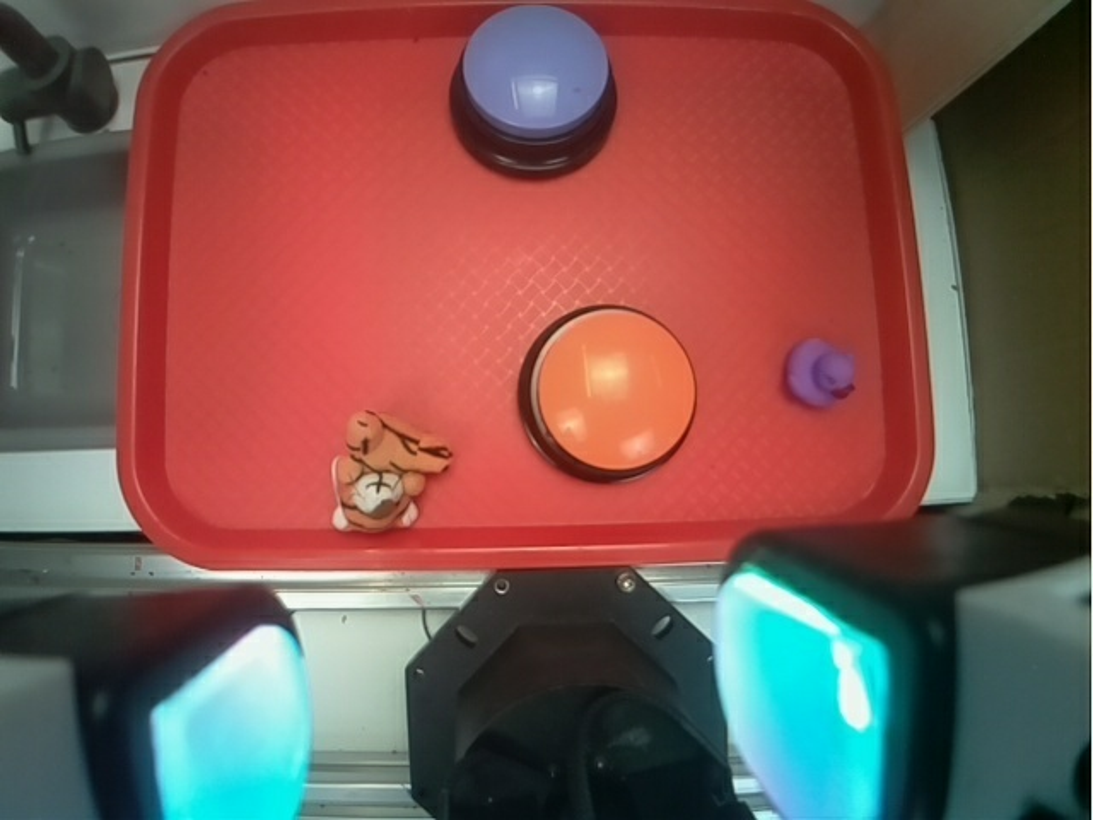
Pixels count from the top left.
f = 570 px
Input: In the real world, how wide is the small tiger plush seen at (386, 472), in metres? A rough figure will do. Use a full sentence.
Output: Side to side, the width of the small tiger plush seen at (386, 472) is about 0.04 metres.
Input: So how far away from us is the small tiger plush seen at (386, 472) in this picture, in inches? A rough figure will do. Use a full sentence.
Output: The estimated depth of the small tiger plush seen at (386, 472) from the camera is 10 inches.
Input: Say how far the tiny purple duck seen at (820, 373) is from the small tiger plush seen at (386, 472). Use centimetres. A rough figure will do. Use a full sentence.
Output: The tiny purple duck seen at (820, 373) and the small tiger plush seen at (386, 472) sit about 22 centimetres from each other.
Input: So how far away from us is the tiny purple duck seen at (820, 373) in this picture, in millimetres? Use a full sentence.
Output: The tiny purple duck seen at (820, 373) has a depth from the camera of 277 millimetres.
